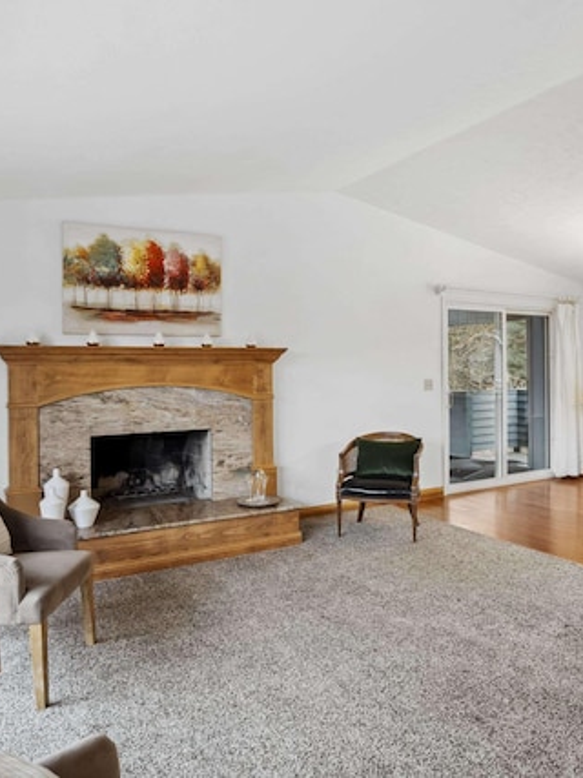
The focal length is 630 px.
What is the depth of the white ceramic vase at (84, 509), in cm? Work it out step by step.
Opposite edges: (85, 489), (85, 530)
Real span ≈ 26.1 cm
Span in the image = 530 - 489 = 41 px
Distance = focal length * real span / span in the image = 630 * 26.1 / 41 = 401.0 cm
